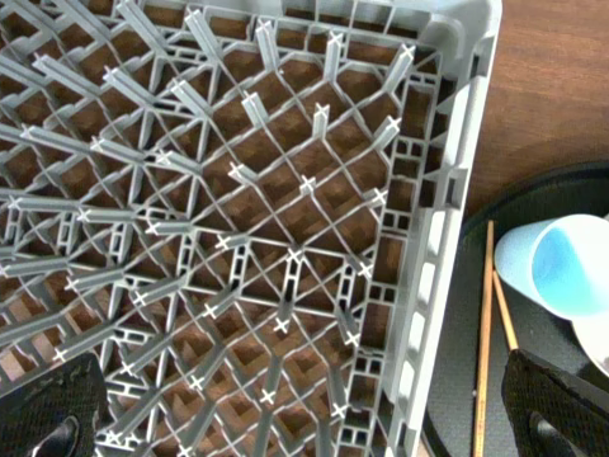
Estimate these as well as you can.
Relative to the point where the closed fingertips meet, find the position of the blue cup along the camera axes x right, y down, z forward. Give the answer in cm. Answer: [22.4, -0.9, 26.0]
